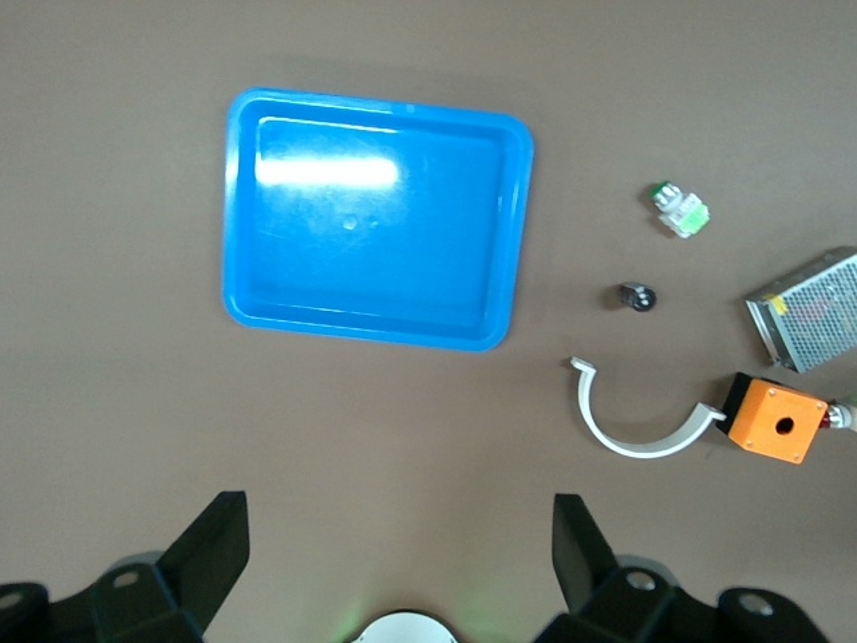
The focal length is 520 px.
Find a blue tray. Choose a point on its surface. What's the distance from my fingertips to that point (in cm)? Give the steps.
Where the fingertips would meet: at (400, 523), depth ≈ 16.4 cm
Blue tray: at (376, 210), depth ≈ 60.3 cm
Forward = object depth - fingertip depth = 60.3 - 16.4 = 43.9 cm
Right of the fingertips ≈ -5.5 cm
Down from the fingertips ≈ -19.7 cm
Distance = √(forward² + right² + down²) = √(43.9² + (-5.5)² + (-19.7)²) = 48.4 cm
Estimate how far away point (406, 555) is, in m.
0.70
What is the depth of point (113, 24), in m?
0.56
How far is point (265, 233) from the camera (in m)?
0.61
